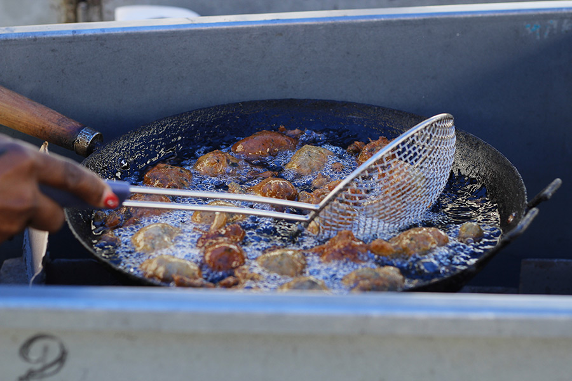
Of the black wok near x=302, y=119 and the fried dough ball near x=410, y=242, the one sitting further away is the black wok.
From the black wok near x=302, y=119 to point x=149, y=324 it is 14.0 inches.
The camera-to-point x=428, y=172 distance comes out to 25.2 inches.
